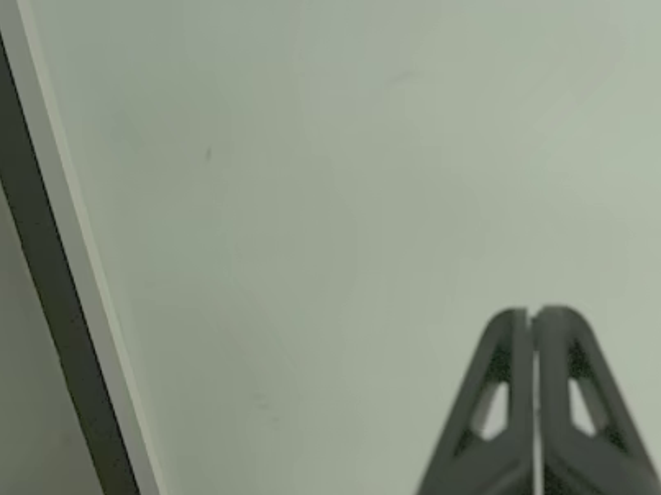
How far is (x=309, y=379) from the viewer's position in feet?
2.756

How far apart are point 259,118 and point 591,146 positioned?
0.284 meters

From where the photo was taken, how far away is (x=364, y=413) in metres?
0.844

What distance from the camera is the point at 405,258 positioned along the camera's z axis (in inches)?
29.33

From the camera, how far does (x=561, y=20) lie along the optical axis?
61.1 cm

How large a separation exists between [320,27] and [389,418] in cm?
40.3

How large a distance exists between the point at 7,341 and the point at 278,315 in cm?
24.9

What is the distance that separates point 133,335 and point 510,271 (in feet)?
1.280

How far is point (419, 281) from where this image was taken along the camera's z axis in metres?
0.754

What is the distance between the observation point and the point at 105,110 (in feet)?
2.460

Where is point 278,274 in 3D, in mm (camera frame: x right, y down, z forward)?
(-46, 26, 788)

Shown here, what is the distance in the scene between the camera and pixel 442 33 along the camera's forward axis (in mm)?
641

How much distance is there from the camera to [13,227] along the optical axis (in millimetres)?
828

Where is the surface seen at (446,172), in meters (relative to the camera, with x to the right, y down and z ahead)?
(0.102, -0.065, 0.695)

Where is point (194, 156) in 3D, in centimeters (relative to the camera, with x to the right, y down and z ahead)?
(-11.4, -8.0, 75.0)

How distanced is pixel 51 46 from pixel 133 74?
7.1 cm

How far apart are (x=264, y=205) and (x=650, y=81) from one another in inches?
14.05

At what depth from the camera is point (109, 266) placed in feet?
2.725
